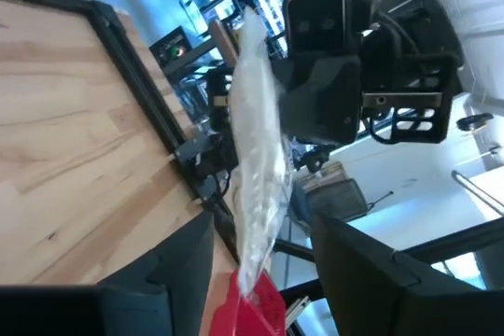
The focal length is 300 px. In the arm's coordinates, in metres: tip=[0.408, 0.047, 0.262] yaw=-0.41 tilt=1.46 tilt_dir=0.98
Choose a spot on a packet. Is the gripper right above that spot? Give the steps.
Packet: at (255, 159)
Where the gripper would land: left of the picture
Error right in the picture ≈ -0.008 m (measured in the arm's xy plane; from this camera angle, the point appears right of the landing spot)
Error up in the picture ≈ 0.035 m
Picture right, in the arm's axes = (cos(yaw), sin(yaw)) = (cos(-0.41), sin(-0.41)) = (0.917, -0.399)
Picture up, in the arm's axes = (-sin(yaw), cos(yaw)) = (0.399, 0.917)
Move = error right × picture right + error up × picture up = -0.008 × (0.917, -0.399) + 0.035 × (0.399, 0.917) = (0.007, 0.035) m
New position = tip + move = (0.408, 0.047) + (0.007, 0.035) = (0.415, 0.082) m
Length of the move = √(0.007² + 0.035²) = 0.036 m
Lined up (within 0.02 m)? 0.036 ≥ 0.02, so no
